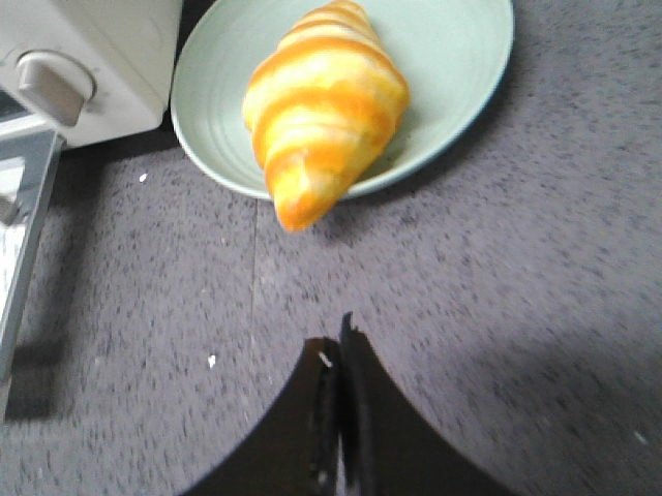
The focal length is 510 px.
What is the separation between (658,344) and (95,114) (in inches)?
11.45

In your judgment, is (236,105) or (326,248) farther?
(236,105)

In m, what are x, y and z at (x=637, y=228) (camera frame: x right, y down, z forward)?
(0.133, -0.003, 0.220)

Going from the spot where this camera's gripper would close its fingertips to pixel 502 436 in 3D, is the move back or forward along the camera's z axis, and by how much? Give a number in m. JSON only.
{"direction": "forward", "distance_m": 0.085}

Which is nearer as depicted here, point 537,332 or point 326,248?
point 537,332

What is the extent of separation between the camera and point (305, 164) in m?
0.218

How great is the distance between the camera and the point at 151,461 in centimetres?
23.9

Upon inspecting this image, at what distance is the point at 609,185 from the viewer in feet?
0.760

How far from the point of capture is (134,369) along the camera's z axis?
26.3cm

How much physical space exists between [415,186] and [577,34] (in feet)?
0.395

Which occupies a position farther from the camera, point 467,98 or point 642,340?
point 467,98

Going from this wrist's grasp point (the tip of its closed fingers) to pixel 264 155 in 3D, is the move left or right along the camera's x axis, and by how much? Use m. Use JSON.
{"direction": "left", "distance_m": 0.032}

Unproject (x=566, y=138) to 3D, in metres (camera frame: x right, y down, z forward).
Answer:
(0.115, -0.047, 0.248)

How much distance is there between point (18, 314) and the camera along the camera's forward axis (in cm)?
25.9

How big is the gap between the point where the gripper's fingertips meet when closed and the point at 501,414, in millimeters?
117

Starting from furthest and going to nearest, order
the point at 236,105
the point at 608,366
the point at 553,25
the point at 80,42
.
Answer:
the point at 236,105
the point at 553,25
the point at 80,42
the point at 608,366

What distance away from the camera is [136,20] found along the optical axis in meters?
0.278

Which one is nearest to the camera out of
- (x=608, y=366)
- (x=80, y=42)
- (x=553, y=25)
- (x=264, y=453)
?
(x=264, y=453)

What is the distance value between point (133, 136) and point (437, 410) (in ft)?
0.842

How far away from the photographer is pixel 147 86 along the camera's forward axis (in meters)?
0.280

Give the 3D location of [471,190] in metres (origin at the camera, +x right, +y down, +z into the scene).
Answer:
(0.070, -0.022, 0.251)

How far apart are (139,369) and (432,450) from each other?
225mm

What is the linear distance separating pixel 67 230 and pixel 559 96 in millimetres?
293

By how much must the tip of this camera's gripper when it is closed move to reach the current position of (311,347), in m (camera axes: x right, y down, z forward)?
(-0.006, -0.009, -0.010)

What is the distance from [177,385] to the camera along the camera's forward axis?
25.2 cm

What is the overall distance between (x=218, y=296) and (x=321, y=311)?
5.8cm

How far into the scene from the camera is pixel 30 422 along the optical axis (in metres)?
0.268
